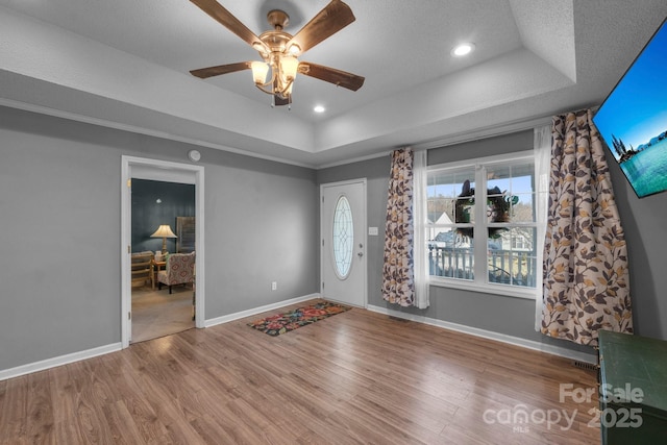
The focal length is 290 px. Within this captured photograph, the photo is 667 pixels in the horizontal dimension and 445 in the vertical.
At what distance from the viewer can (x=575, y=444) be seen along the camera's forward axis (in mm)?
1738

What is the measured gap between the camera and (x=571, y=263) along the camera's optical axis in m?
2.73

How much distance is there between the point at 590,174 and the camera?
2.63 meters

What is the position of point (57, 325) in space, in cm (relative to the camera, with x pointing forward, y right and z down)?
(276, -267, 100)

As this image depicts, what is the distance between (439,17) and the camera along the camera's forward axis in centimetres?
212

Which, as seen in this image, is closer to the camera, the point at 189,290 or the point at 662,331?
the point at 662,331

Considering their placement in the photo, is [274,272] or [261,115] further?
[274,272]

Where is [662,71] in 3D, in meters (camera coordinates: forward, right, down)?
(1.21, 1.39, -0.64)

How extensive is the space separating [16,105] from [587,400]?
5.38 meters

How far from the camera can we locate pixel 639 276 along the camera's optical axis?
2.52m

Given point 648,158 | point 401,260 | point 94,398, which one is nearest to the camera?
point 648,158

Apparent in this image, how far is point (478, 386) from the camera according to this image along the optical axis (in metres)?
2.37

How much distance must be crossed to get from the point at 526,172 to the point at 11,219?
511cm

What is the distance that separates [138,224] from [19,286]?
192 inches

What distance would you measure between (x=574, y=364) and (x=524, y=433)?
1.38 metres

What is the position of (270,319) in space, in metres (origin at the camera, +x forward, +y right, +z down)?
(4.04, -0.89, 1.37)

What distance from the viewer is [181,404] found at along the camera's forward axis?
2.15m

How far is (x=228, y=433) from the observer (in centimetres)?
186

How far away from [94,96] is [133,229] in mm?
5405

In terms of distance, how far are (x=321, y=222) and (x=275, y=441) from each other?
12.2ft

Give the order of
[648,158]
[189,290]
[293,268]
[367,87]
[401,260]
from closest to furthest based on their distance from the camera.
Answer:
1. [648,158]
2. [367,87]
3. [401,260]
4. [293,268]
5. [189,290]

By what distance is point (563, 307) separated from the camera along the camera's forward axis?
2.74 meters

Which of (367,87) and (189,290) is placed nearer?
(367,87)
